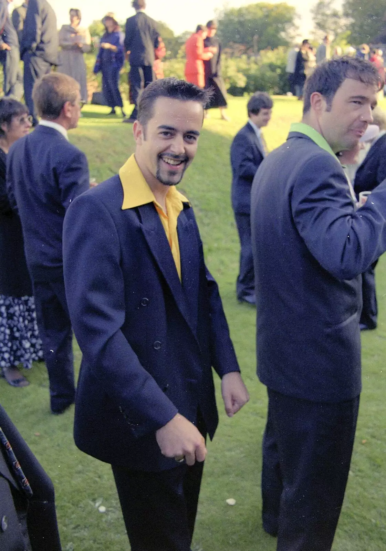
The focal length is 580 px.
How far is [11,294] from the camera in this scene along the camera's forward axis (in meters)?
4.58

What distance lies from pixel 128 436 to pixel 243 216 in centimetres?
437

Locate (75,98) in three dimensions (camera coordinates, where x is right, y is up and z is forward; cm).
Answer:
(-75, 114, 375)

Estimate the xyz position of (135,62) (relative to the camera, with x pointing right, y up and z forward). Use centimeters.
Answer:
(-98, 361, 990)

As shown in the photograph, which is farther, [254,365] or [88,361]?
[254,365]

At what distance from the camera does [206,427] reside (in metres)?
2.16

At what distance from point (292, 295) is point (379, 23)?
34437 millimetres

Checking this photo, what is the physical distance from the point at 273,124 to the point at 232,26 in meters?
23.3

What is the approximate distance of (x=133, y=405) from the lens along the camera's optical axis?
67.8 inches

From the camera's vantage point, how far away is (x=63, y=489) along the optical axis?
3.30m

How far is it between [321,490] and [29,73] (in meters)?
8.40

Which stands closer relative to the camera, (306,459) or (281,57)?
(306,459)

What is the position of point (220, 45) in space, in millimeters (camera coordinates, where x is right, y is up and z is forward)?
(563, 4703, 11945)

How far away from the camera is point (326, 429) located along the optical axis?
219cm

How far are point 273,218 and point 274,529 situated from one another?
1668 mm

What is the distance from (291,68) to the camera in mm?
16594

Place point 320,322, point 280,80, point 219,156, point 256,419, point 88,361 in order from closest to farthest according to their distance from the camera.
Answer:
point 88,361, point 320,322, point 256,419, point 219,156, point 280,80

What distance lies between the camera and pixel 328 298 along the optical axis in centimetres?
207

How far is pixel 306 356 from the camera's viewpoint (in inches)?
84.5

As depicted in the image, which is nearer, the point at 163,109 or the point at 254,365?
the point at 163,109

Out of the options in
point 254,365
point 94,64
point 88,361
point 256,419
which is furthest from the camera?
point 94,64

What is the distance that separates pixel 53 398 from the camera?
410 cm

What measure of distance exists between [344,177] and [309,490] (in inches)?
47.2
